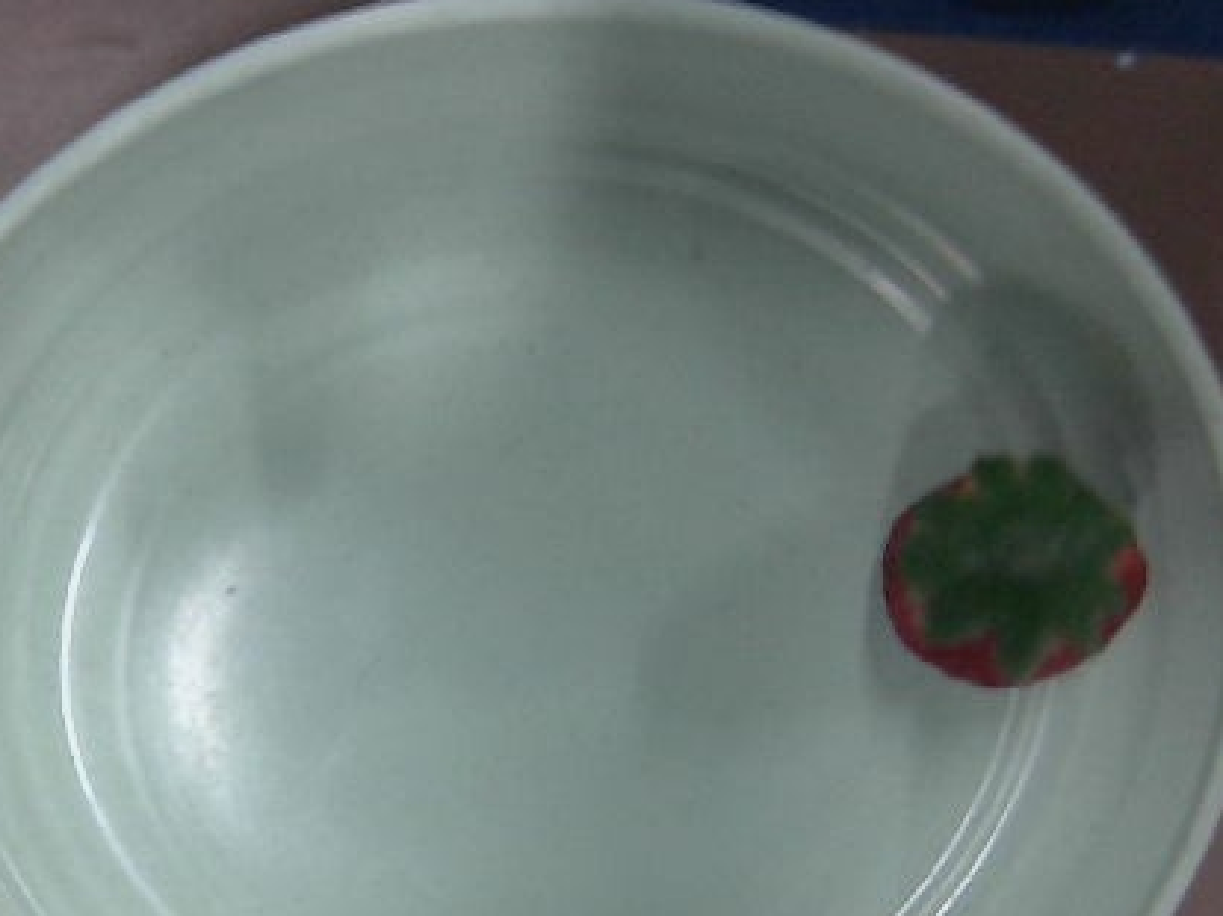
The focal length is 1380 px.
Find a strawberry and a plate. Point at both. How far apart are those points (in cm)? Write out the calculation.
Strawberry: at (1011, 565), depth ≈ 17.9 cm
Plate: at (341, 630), depth ≈ 20.0 cm
Difference in the image plane ≈ 8.9 cm
Depth difference = 20.0 − 17.9 = 2.1 cm
Total distance = √(difference in the image plane² + depth difference²) = √(8.9² + 2.1²) = 9.1 cm
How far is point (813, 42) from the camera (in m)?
0.148
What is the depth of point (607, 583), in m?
0.198
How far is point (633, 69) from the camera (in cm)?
15.5
